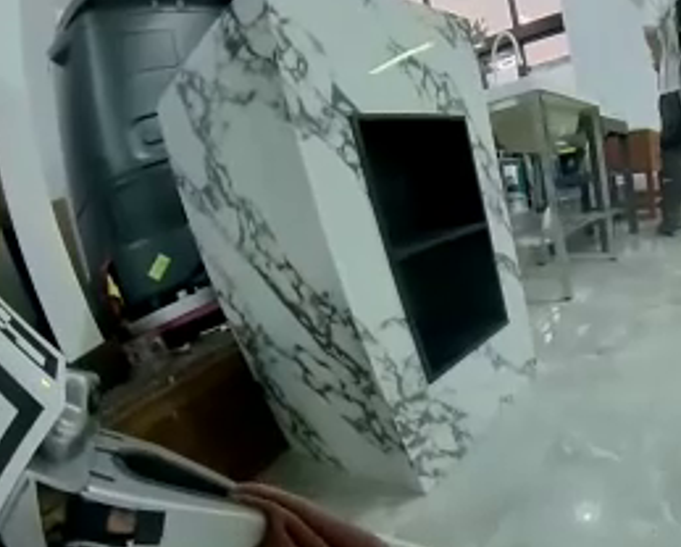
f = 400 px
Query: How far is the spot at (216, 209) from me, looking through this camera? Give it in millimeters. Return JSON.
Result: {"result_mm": 789}
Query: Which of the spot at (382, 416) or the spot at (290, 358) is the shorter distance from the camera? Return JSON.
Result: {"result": "spot at (382, 416)"}
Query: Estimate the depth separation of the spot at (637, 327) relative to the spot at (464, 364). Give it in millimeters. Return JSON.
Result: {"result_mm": 203}
